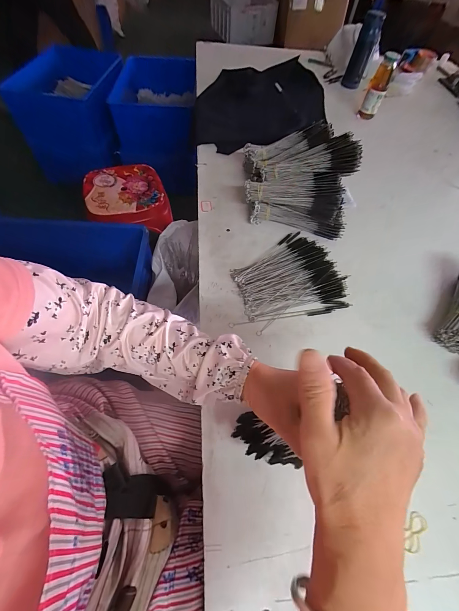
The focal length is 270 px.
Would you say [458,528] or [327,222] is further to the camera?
[327,222]

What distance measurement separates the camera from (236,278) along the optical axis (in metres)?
0.521

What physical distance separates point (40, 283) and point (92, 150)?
164.8cm

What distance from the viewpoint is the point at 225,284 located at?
0.521m

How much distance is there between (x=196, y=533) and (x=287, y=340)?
1.011 ft

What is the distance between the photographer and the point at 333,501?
0.494 feet

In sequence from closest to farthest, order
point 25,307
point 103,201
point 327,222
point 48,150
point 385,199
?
1. point 25,307
2. point 327,222
3. point 385,199
4. point 103,201
5. point 48,150

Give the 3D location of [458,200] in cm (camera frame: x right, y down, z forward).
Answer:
(60.7, -27.8, 71.0)

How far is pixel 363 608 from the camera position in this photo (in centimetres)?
12.8

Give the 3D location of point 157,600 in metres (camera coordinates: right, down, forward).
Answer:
(-0.084, 0.348, 0.316)

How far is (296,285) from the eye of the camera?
0.512m

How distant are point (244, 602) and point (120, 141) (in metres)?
1.742

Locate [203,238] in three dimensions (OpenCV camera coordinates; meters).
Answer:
(-0.057, -0.145, 0.585)

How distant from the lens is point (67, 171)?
1682 millimetres

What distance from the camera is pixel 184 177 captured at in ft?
5.085

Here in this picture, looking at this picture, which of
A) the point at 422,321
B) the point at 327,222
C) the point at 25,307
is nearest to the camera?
the point at 25,307

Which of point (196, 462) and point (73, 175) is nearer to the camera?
point (196, 462)

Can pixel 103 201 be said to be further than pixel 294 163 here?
Yes

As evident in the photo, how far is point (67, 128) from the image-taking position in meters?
1.420

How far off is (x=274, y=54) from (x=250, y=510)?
60.73 inches

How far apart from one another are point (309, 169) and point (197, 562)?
683 mm

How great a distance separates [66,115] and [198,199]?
1.249m

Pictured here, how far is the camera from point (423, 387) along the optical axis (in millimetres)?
437
